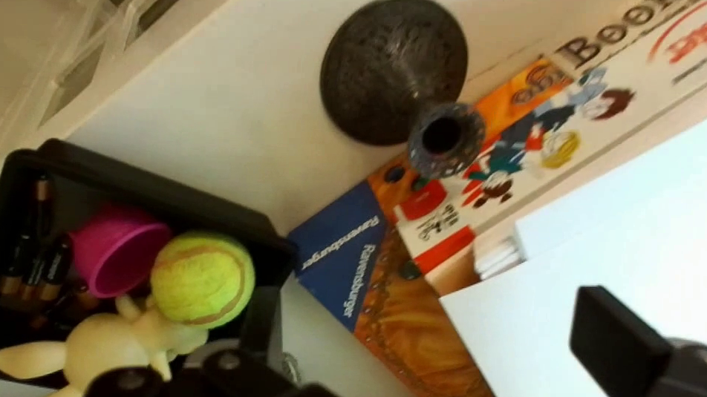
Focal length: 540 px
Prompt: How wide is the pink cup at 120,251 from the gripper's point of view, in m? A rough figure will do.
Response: 0.06 m

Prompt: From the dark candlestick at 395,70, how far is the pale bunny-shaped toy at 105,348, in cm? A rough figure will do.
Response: 25 cm

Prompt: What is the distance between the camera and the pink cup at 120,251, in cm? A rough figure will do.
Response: 33 cm

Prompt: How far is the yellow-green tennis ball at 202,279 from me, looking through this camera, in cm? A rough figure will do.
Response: 32 cm

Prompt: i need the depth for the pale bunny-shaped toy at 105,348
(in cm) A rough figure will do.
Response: 36 cm

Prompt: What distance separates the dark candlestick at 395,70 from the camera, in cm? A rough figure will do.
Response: 32 cm

